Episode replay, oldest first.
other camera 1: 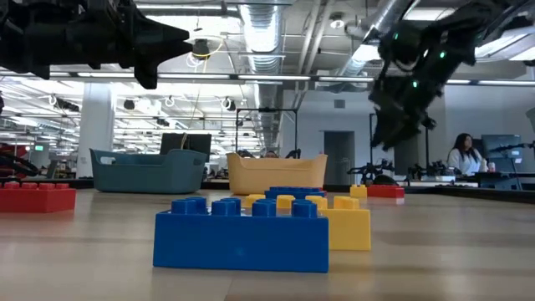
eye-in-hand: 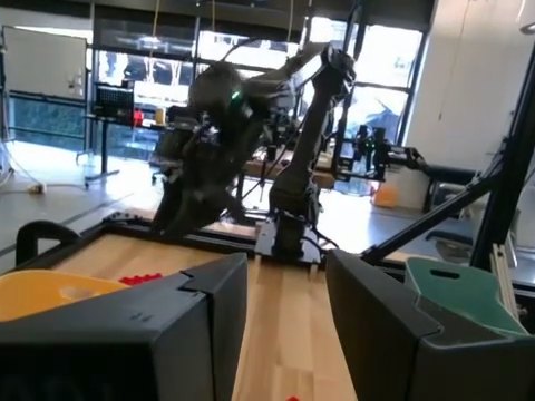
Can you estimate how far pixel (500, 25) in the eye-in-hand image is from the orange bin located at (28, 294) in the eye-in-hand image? 5.25 m
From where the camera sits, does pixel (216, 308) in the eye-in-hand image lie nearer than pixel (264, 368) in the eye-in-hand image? yes
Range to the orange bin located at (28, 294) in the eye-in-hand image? 0.37 m
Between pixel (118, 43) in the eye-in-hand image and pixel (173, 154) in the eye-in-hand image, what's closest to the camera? pixel (173, 154) in the eye-in-hand image
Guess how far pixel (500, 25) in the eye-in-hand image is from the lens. 4.20 m
